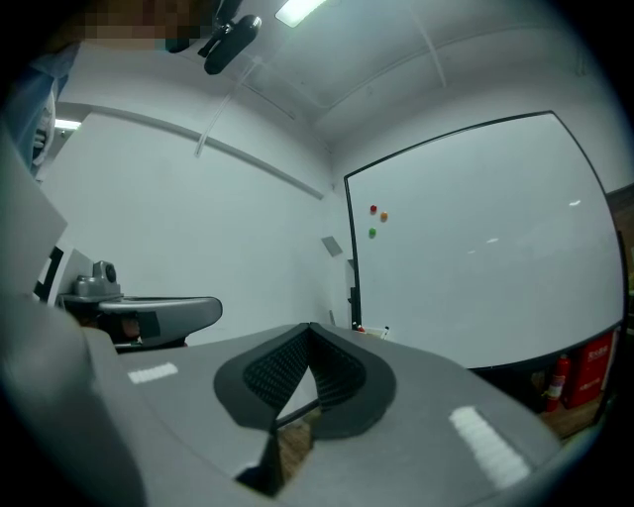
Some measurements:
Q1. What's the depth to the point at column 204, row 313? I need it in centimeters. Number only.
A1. 10.7

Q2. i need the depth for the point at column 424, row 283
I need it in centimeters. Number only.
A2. 31.6

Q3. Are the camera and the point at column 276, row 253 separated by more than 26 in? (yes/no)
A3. Yes.

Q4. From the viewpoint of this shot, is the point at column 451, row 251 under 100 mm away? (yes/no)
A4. No.

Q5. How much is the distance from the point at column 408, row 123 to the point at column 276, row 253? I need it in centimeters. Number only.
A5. 155.7

